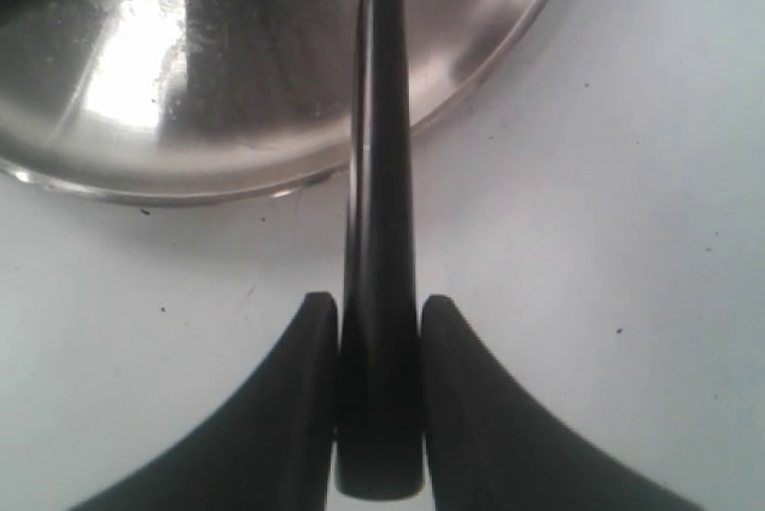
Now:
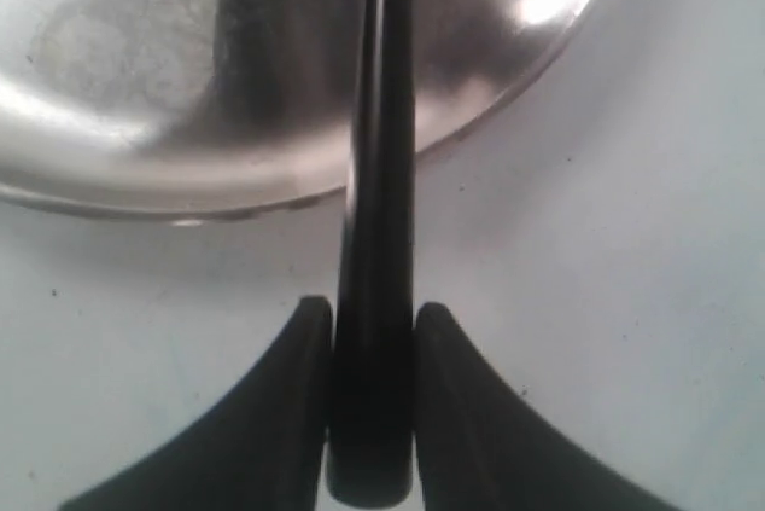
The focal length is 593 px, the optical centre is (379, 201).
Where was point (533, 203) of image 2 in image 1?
[560, 151]
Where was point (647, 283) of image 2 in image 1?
[699, 202]
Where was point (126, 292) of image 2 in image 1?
[215, 303]
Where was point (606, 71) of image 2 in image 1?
[595, 21]
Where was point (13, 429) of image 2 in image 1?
[140, 442]
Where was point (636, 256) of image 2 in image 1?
[679, 179]
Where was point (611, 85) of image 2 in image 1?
[603, 31]
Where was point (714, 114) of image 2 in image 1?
[714, 31]
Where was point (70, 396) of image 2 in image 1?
[183, 404]
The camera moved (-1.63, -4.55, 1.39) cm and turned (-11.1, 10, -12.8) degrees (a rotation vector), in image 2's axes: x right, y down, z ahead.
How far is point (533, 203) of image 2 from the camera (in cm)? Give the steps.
Match in image 1: (560, 151)
Lens distortion: small
Without the rotation = (560, 151) rotated by (11.1, -10, 12.8) degrees = (475, 67)
Parallax in y = 67 - 203 = -136 px
Pixels from centre = 67 - 201 = -134 px
Depth = (focal length * move down - pixels from centre * move ahead) / parallax = (593 * (-4.55) - (-134) * 1.39) / (-136) = (-2698.15 - (-186.26)) / (-136) = -2511.89 / (-136) = 18.5 cm
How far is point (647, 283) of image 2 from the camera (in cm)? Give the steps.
Match in image 1: (699, 202)
Lens distortion: small
Without the rotation = (699, 202) rotated by (11.1, -10, 12.8) degrees = (583, 146)
Parallax in y = 146 - 283 = -137 px
Pixels from centre = 146 - 201 = -55 px
Depth = (focal length * move down - pixels from centre * move ahead) / parallax = (593 * (-4.55) - (-55) * 1.39) / (-137) = (-2698.15 - (-76.45)) / (-137) = -2621.7 / (-137) = 19.1 cm
